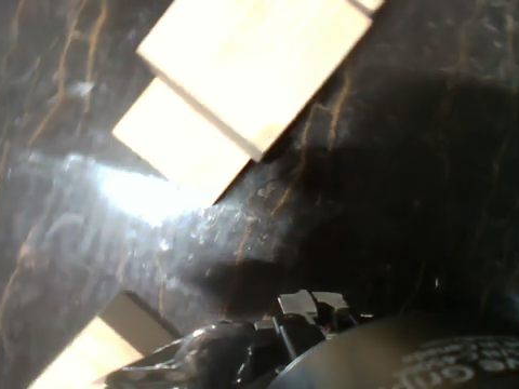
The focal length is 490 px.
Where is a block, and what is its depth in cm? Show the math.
Pixel: (164, 130)
Edges: (134, 105), (229, 183)
Span in pixels = sqrt((229 - 134)^2 + (183 - 105)^2) = 123 px
Physical span ≈ 5.8 cm
Distance = focal length * physical span / span in pixels = 490 * 5.8 / 123 = 23.1 cm
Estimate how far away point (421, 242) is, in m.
0.292
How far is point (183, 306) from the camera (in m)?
0.289
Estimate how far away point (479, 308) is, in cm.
29.4
